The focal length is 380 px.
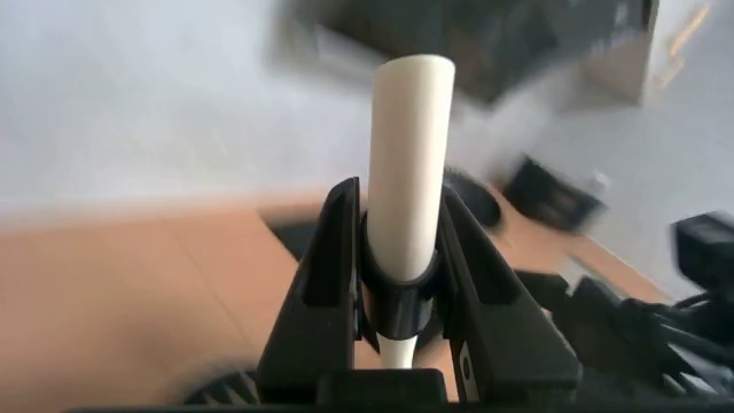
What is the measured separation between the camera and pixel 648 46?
1092mm

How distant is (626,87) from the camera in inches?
61.16

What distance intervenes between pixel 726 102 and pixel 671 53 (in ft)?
1.53

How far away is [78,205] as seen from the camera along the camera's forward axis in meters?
0.61

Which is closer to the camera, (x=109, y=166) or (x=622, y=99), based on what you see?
(x=109, y=166)

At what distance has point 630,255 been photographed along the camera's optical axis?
67.09 inches

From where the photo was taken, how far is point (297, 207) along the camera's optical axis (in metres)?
0.96

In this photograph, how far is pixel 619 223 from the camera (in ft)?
5.70

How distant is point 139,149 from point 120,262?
0.20m

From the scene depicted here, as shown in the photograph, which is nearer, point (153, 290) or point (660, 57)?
point (153, 290)

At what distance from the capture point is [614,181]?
1.75 metres

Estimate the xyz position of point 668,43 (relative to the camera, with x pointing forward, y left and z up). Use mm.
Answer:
(1152, -941, 520)

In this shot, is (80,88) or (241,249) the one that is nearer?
(80,88)

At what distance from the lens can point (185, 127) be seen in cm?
66.2

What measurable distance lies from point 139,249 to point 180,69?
0.972 ft

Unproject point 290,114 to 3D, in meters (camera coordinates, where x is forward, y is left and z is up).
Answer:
(0.821, 0.167, 0.211)

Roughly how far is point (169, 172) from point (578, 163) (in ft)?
6.01
